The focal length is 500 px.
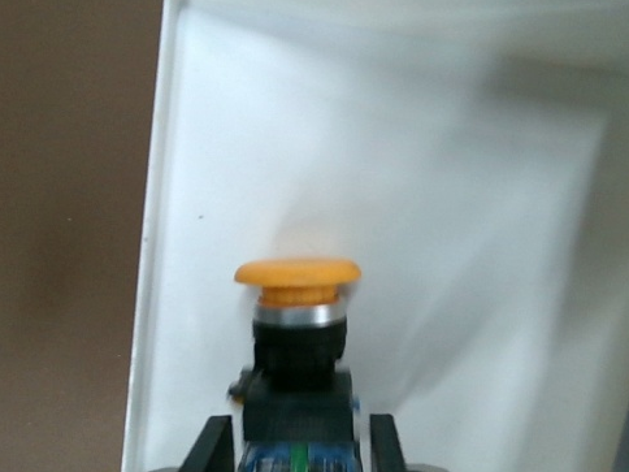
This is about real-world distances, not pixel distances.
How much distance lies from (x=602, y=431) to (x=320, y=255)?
0.12 meters

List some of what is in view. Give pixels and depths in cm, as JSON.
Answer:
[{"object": "yellow button", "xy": [298, 286], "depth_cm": 14.2}, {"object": "drawer wall", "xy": [159, 269], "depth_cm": 17.4}]

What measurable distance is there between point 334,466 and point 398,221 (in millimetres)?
80

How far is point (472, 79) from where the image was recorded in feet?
0.53

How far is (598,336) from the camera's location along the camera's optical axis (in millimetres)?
171

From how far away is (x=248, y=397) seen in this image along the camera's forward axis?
0.14 metres

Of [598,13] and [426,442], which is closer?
[598,13]

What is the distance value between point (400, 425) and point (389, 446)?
0.163 ft

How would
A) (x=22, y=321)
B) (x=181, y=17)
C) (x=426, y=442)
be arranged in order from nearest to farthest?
(x=181, y=17) < (x=426, y=442) < (x=22, y=321)

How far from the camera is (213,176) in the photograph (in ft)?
0.56

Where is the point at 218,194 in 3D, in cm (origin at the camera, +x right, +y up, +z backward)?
(-3.2, 1.4, -17.2)

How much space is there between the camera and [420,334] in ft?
0.58

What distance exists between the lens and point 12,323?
0.40 meters

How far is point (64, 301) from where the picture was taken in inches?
15.74

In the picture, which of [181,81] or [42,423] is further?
[42,423]

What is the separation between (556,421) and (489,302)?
5.2 cm

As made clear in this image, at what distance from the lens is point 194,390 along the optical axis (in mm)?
182

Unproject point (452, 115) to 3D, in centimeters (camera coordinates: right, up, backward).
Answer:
(4.5, 3.9, -16.3)
